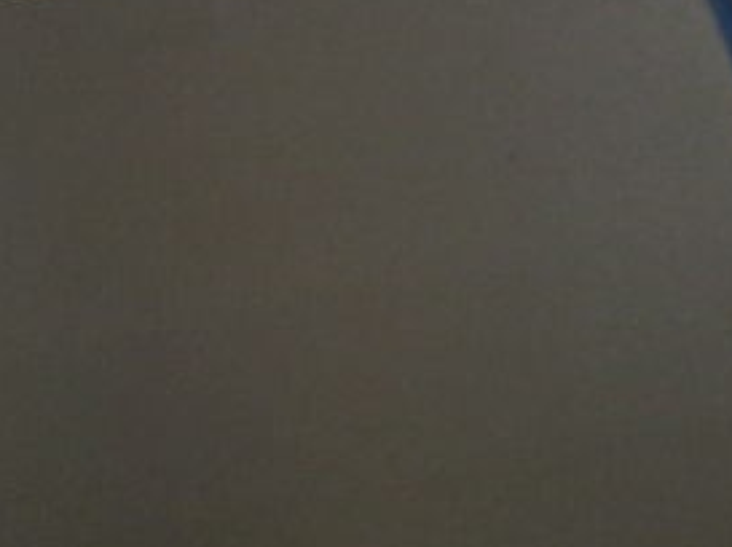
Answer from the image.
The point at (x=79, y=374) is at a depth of 0.445 metres.
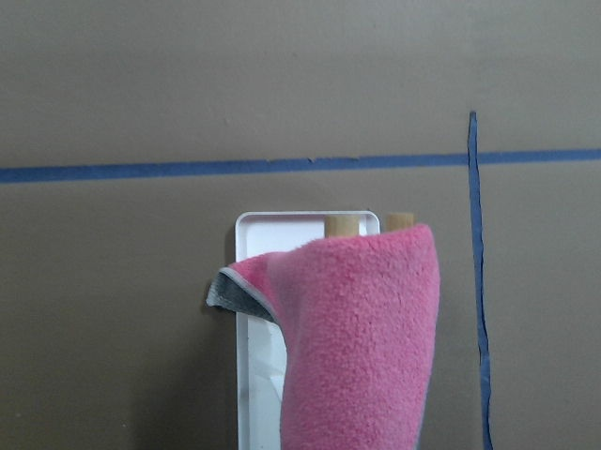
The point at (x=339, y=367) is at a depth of 0.180 metres.
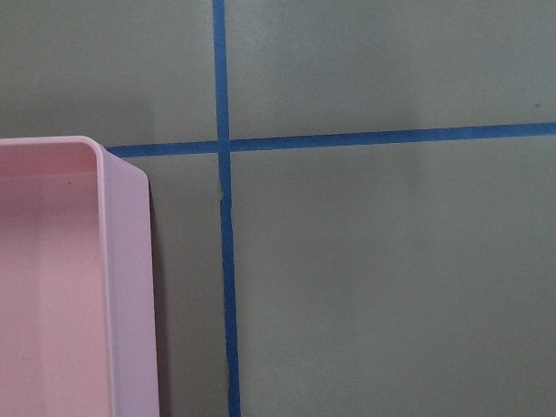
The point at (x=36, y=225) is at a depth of 0.362 metres.
